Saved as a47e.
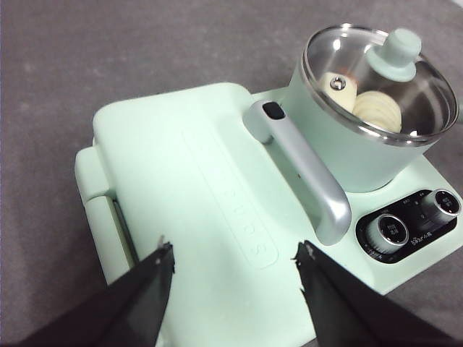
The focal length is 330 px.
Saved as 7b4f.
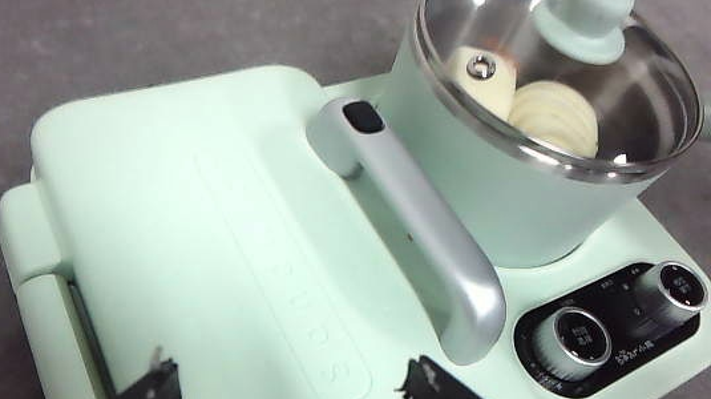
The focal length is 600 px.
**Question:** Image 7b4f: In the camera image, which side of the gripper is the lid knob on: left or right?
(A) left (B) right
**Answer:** B

